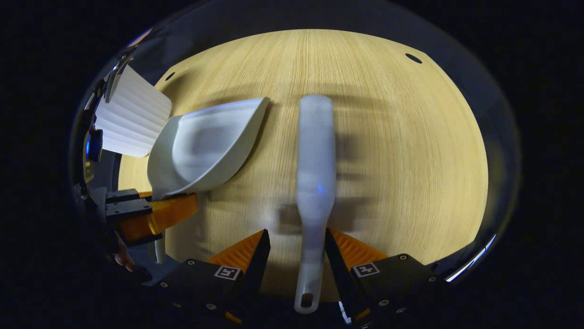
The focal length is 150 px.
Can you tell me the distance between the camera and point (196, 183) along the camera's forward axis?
0.13 metres

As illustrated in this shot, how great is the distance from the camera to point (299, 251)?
0.14 meters

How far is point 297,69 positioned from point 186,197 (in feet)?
0.86

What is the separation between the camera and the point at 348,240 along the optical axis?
0.10m

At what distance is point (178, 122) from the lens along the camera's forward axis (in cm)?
20.8

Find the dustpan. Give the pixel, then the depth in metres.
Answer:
(205, 144), 0.193 metres

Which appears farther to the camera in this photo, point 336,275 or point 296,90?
point 296,90

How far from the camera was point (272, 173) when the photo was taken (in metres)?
0.16

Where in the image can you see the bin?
(130, 115)

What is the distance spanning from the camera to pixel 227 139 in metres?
0.19

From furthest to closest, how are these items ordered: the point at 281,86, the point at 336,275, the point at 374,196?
1. the point at 281,86
2. the point at 374,196
3. the point at 336,275

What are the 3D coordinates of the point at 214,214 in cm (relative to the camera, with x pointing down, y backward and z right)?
(7.2, -16.3, -9.7)

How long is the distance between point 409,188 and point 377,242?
0.08 m

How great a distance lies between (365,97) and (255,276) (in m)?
0.25

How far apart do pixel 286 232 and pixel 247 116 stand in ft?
0.57

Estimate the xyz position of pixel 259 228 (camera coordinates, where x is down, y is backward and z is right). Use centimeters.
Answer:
(8.2, -15.2, -3.7)

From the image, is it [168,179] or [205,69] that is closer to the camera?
[168,179]

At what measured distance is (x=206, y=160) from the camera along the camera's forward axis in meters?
0.19

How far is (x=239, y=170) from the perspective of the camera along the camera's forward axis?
171 millimetres

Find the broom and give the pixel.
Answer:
(315,157)
